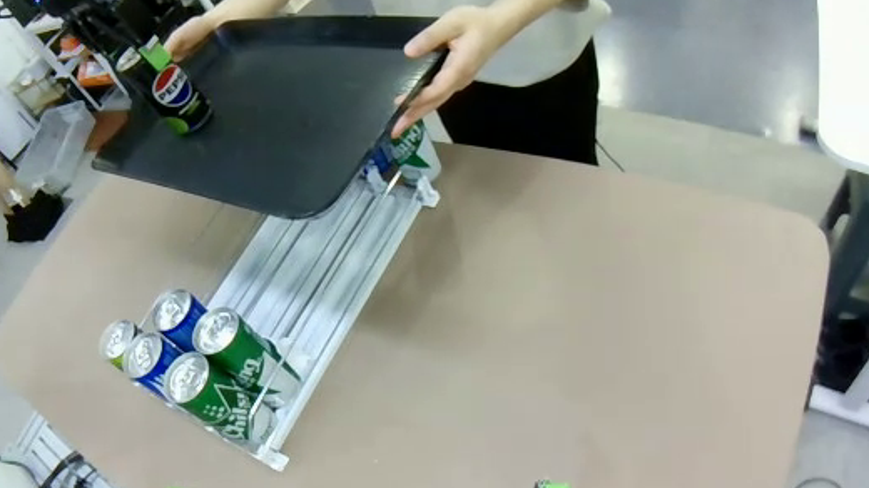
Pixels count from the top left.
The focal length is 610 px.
When the green can at (201, 388) is dragged toward the photo's centre, which side of it trails, left or right?
left
To drag the tray at (301, 91) toward the centre of the photo, which way should it be pulled, right or left?
right
For a person standing where the camera is and facing the same way, which hand, left or right, is nearer to the black can at (167, 87)?
left
